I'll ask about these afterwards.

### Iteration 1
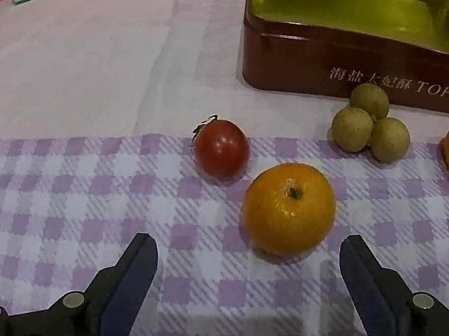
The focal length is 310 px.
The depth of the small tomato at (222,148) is 6 in.

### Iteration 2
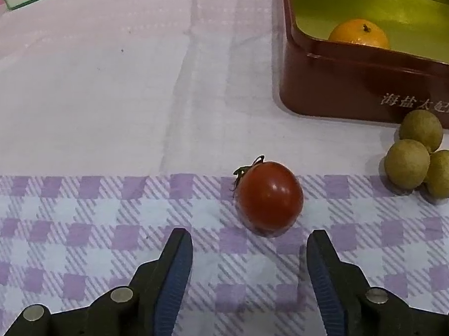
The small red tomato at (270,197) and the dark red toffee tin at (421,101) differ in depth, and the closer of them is the small red tomato.
